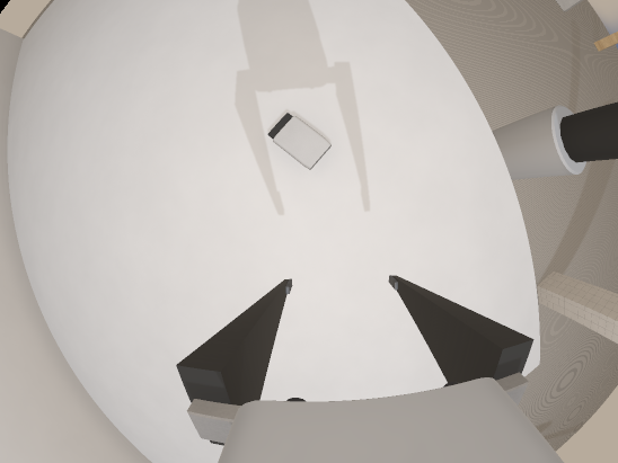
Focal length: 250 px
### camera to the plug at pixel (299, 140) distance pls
19.3 centimetres.

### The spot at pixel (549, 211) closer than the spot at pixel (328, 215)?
No.

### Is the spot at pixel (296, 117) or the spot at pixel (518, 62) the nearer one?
The spot at pixel (296, 117).

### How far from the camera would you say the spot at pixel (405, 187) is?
20.1 centimetres.

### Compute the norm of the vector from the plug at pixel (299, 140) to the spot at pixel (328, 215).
6.7 centimetres.

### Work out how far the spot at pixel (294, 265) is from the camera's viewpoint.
21.2 centimetres.

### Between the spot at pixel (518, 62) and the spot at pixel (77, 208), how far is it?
192.3 centimetres.

